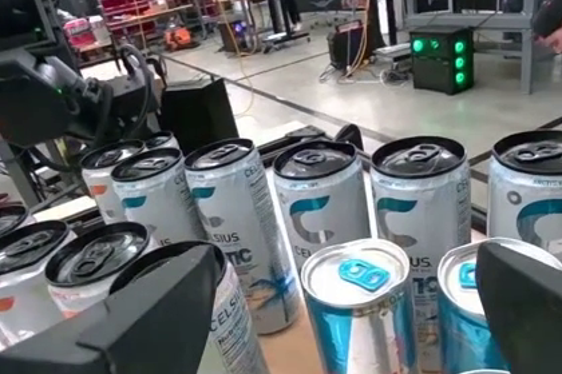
Calling sorted(objects, key=lambda o: o.y) on pixel coordinates with y pointing down, which is first, the blue canned beverage at [470, 346] or the black-topped can at [550, 175]? The black-topped can
Does a band rising from the image's bottom edge touch the blue canned beverage at [470, 346] before it touches the black-topped can at [550, 175]? Yes
